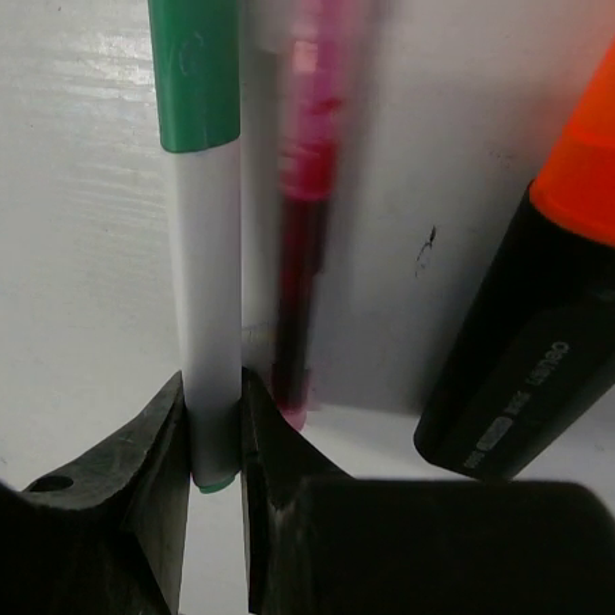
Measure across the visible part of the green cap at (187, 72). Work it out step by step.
True size ~ 1.3 cm
Endpoints: (155, 73), (237, 72)
Size in the image = sqrt((237 - 155)**2 + (73 - 72)**2) = 82 px
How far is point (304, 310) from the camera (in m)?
0.119
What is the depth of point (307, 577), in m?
0.035
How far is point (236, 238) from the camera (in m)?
0.099
